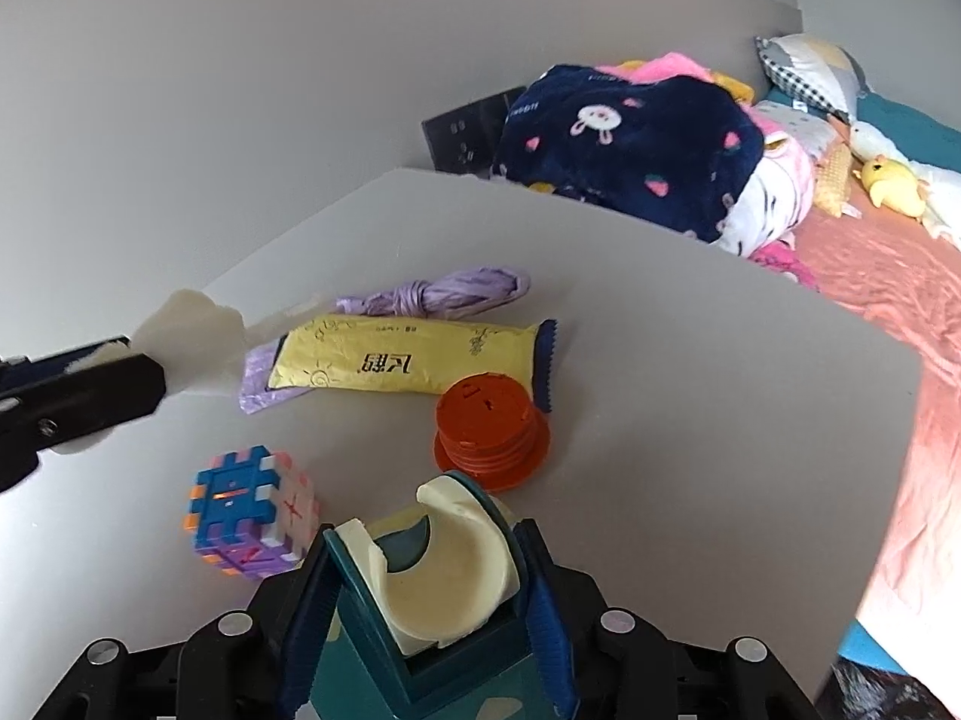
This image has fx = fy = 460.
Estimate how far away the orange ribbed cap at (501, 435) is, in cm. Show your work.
Physical span ≈ 4.5 cm
Edges: (436, 405), (546, 457)
Span in the image = √((546 − 436)² + (457 − 405)²) = 122 px
Distance = focal length × physical span / span in the image = 460 × 4.5 / 122 = 17.0 cm
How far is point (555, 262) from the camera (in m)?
0.261
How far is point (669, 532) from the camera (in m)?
0.147
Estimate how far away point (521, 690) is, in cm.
10.4
